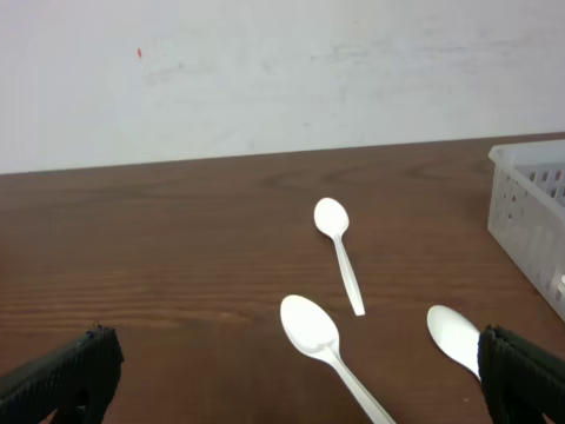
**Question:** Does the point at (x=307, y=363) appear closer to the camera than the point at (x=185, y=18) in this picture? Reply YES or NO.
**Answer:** YES.

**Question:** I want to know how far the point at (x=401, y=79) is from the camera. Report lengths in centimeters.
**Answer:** 53.8

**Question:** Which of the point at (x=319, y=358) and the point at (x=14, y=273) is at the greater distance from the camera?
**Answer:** point at (x=14, y=273)

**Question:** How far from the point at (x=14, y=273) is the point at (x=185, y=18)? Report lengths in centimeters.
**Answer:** 36.9

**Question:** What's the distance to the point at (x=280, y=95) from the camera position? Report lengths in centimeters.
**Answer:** 55.4

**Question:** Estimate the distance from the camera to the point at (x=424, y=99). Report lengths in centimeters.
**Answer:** 55.4

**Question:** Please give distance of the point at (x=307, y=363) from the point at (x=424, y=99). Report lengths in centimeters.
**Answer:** 43.2

